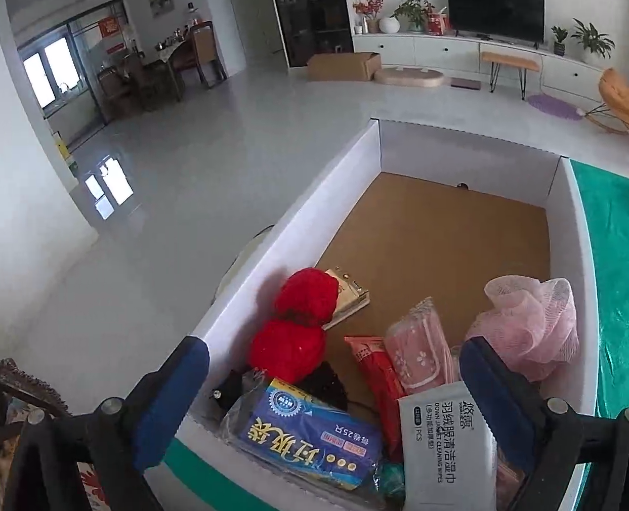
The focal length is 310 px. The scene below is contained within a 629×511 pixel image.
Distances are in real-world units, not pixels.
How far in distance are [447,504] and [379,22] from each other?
3.14 m

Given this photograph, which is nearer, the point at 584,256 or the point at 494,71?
the point at 584,256

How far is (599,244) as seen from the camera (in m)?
0.30

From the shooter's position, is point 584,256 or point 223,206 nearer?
point 584,256

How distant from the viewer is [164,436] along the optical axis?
68 millimetres

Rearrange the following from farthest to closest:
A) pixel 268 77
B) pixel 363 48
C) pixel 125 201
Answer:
1. pixel 268 77
2. pixel 363 48
3. pixel 125 201

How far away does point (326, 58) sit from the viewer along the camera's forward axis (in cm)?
240.9

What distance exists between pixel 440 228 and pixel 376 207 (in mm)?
94

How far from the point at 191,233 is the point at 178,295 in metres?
0.37

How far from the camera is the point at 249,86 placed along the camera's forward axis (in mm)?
2944

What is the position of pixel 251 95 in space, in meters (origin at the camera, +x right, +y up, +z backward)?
(-0.633, 1.549, -2.707)

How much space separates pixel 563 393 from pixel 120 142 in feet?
12.10

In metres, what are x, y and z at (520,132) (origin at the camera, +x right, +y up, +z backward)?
(1.255, 0.758, -1.495)

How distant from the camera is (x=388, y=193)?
433 millimetres

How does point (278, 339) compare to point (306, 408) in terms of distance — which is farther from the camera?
point (278, 339)

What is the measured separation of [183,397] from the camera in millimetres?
81

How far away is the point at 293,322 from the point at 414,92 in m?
2.39

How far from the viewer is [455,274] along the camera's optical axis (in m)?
0.32

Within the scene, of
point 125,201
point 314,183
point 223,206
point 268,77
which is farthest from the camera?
point 268,77

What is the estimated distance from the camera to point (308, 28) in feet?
8.42

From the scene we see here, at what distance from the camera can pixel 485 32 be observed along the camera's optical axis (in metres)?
1.85

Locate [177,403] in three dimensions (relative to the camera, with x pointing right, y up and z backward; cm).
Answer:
(-4.1, -4.3, -7.8)

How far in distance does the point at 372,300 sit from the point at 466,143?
26.5 cm
